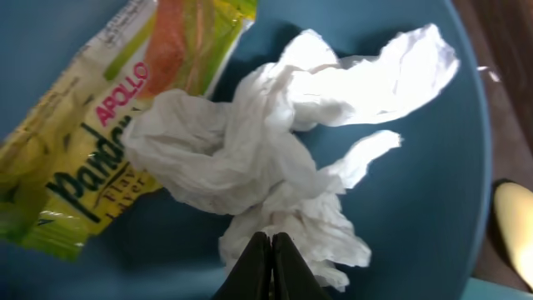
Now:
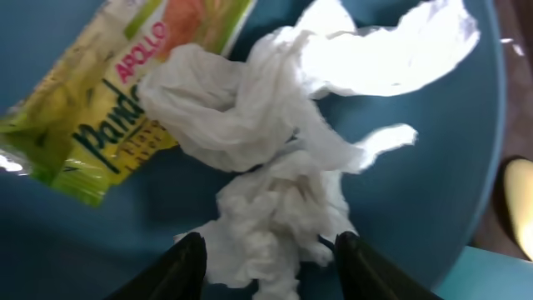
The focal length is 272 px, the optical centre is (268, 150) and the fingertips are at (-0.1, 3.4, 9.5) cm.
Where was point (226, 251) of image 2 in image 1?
out of view
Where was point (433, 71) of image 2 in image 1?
[417, 97]
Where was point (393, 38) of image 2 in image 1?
[375, 70]
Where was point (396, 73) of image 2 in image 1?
[383, 101]
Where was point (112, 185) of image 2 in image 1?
[91, 235]
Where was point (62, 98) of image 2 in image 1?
[35, 149]
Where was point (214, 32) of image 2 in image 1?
[198, 70]
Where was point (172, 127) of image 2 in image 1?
[160, 175]
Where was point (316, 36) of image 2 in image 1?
[300, 71]
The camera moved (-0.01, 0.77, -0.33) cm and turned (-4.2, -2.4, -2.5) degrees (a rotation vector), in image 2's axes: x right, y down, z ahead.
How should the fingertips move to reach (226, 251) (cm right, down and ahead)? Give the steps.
In image 1: out of view, so can't triangulate
Depth by eye ≈ 10.6 cm
Right of the camera = (x − centre x) × depth / focal length = (226 − 268) × 10.6 / 272 = -1.6 cm
Down from the camera = (y − centre y) × depth / focal length = (251 − 150) × 10.6 / 272 = 3.9 cm
From the fingertips = (right, down, depth) − fingertips = (-1.6, 3.9, 10.6) − (-0.1, 3.4, 9.5) = (-1.5, 0.5, 1.1) cm
If I closed now, would that point be between the fingertips? maybe
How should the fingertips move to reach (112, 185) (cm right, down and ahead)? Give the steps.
In image 1: (91, 235)
Lens distortion: small
Corrected for the turn = (91, 235) rotated by (4.2, 2.4, 2.5) degrees = (107, 205)
Shift in y = 205 − 185 = 20 px
Pixels from centre = 205 − 150 = 55 px
Depth = (focal length × move down − pixels from centre × move ahead) / shift = (272 × 0.77 − 55 × (-0.33)) / 20 = (209.44 − (-18.15)) / 20 = 227.59 / 20 = 11.4 cm
Right of the camera = (x − centre x) × depth / focal length = (112 − 268) × 11.4 / 272 = -6.5 cm
Down from the camera = (y − centre y) × depth / focal length = (185 − 150) × 11.4 / 272 = 1.5 cm
From the fingertips = (right, down, depth) − fingertips = (-6.5, 1.5, 11.4) − (-0.1, 3.4, 9.5) = (-6.4, -1.9, 1.9) cm
If I closed now, would that point be between the fingertips? no
